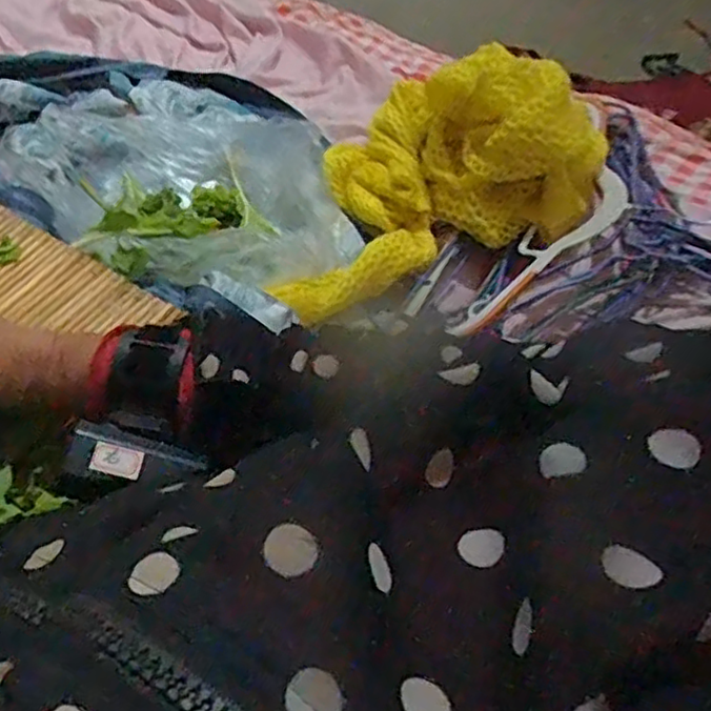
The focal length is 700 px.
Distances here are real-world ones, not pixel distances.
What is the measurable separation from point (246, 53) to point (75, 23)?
0.768ft

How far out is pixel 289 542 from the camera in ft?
0.544

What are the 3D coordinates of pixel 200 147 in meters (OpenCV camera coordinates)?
(-0.154, -0.207, 0.677)

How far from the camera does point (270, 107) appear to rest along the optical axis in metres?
0.782

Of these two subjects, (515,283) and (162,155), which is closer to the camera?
(515,283)

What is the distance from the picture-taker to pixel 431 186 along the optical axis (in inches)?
25.66

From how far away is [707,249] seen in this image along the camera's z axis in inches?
24.14

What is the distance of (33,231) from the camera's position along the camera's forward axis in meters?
0.475

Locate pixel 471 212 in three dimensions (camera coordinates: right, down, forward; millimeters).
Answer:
(101, -126, 623)

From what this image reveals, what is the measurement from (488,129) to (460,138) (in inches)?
1.42

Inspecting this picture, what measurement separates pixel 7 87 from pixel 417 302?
1.664 feet

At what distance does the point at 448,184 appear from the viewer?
638mm

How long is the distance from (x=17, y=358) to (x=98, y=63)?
570 mm

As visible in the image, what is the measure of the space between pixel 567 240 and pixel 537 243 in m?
0.029

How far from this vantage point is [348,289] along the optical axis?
0.583 m

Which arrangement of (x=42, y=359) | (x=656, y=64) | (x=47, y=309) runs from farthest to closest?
1. (x=656, y=64)
2. (x=47, y=309)
3. (x=42, y=359)

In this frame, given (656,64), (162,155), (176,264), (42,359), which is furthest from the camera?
(656,64)

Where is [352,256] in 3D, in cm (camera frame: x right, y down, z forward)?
(-0.3, -9.2, 64.0)

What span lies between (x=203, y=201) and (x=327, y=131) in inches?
7.53

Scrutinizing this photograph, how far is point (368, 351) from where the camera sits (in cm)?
33.5

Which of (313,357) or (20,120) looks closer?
(313,357)

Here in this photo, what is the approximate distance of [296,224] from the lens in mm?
656

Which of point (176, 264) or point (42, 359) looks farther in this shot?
point (176, 264)
